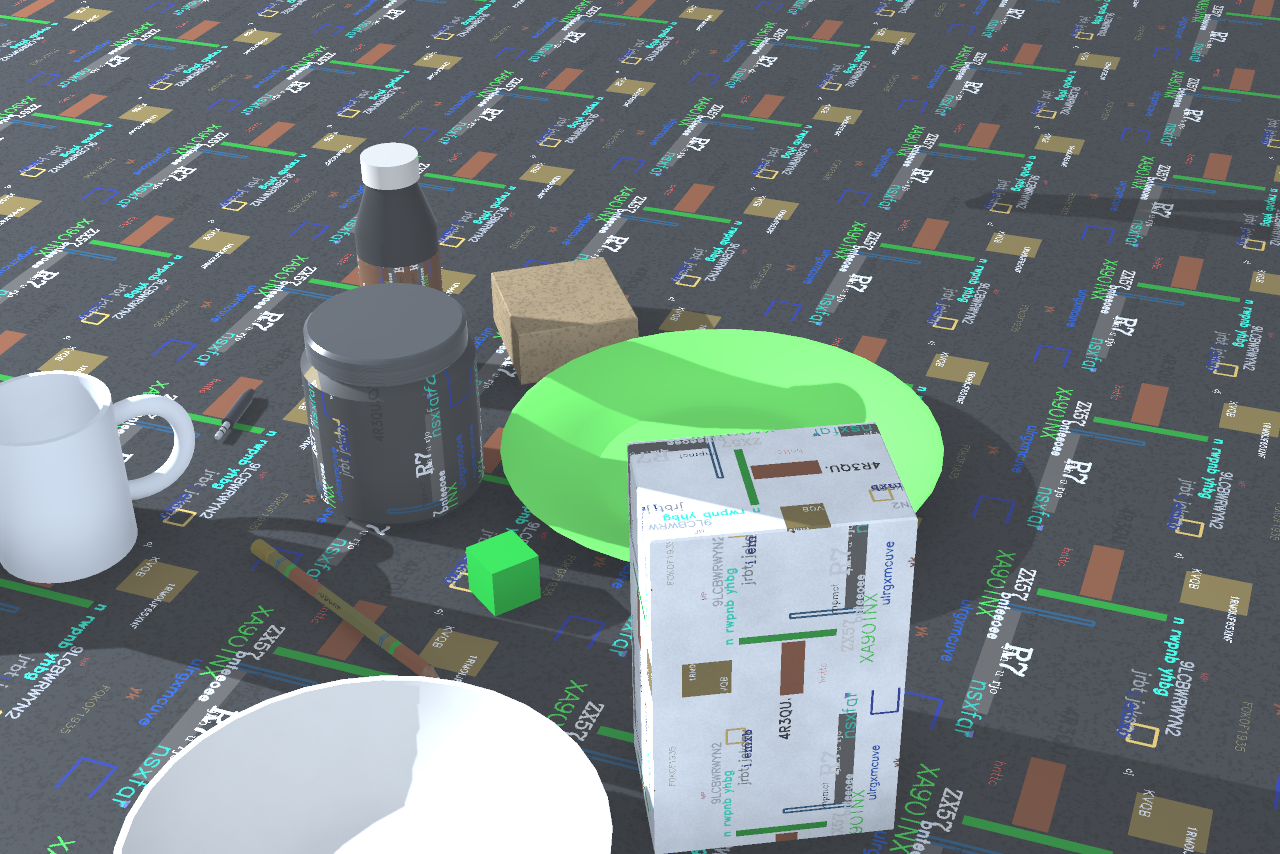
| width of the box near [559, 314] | 0.073 meters |
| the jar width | 0.083 meters |
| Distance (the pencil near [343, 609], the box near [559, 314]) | 0.247 meters |
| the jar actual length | 0.120 meters |
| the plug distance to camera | 1.016 meters |
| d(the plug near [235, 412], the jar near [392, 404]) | 0.160 meters |
